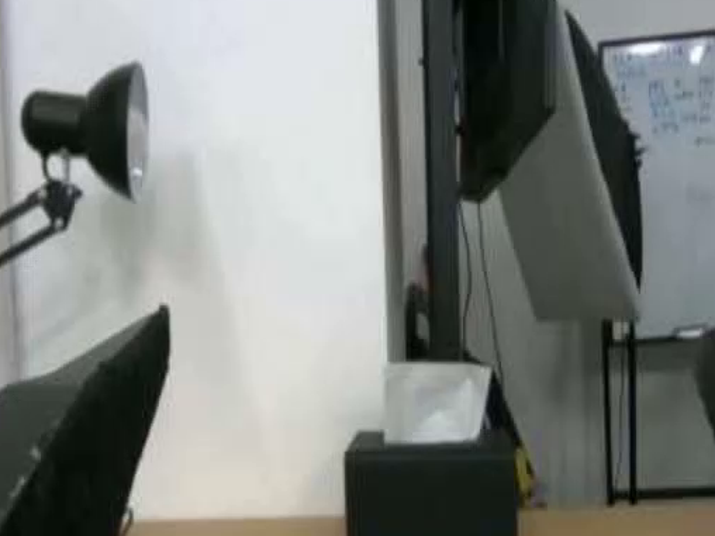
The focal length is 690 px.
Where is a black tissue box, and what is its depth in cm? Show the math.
Position in the image: (418, 500)
Edge pixels: (345, 493), (517, 493)
Apparent size = 517 − 345 = 172 px
True size ≈ 19.6 cm
Depth = focal length × true size ÷ apparent size = 690 × 19.6 ÷ 172 = 78.6 cm
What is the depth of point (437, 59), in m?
1.059
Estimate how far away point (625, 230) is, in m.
1.927
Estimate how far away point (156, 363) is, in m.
0.125
